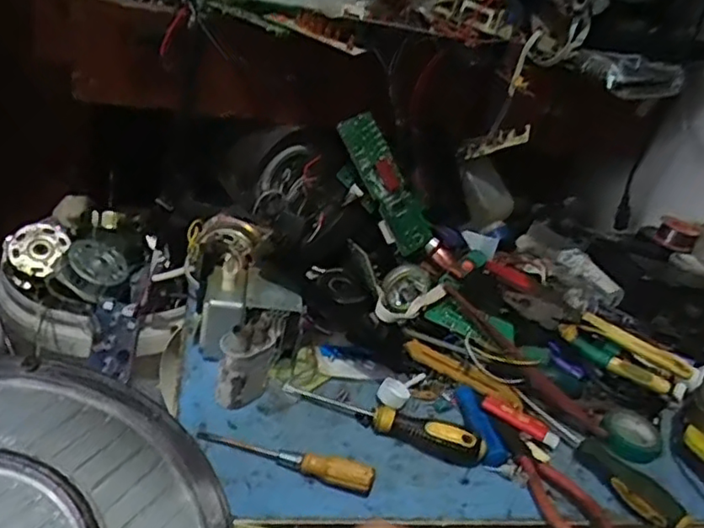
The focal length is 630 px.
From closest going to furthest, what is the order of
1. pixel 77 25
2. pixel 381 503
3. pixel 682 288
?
pixel 381 503
pixel 77 25
pixel 682 288

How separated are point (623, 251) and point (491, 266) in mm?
199

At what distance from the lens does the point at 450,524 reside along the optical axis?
52.9 cm

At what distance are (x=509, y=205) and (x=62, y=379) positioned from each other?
0.69 metres

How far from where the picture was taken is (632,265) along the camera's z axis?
0.88 metres

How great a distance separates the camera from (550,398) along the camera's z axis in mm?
684

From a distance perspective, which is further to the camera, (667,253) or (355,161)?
(667,253)

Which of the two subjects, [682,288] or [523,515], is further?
[682,288]

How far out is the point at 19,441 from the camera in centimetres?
39.1

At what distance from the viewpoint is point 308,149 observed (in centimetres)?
84.7

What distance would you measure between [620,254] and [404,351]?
1.281 ft

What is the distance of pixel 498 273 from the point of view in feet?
2.78

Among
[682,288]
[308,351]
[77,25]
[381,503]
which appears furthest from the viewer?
[682,288]

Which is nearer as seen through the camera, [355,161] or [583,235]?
[355,161]

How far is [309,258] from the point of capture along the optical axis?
79.3 centimetres

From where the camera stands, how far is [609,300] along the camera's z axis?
2.855ft

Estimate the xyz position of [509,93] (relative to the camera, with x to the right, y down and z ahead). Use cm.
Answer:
(21.1, -22.9, 84.4)

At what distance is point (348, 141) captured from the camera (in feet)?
2.38

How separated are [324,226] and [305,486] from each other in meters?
0.34

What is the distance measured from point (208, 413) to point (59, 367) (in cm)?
17.8

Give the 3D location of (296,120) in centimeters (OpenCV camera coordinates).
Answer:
(-7.2, -18.9, 82.4)

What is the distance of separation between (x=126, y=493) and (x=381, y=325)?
0.37 meters

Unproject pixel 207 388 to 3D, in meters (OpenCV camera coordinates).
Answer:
(-0.138, 0.119, 0.599)
